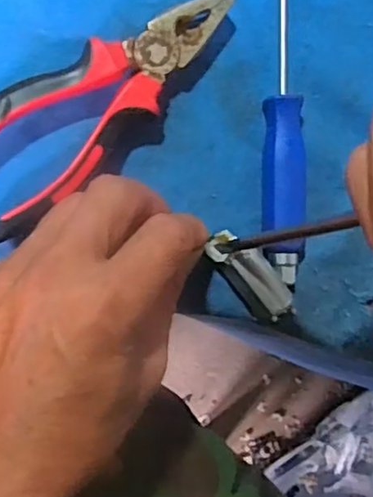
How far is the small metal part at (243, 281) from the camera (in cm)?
29.0
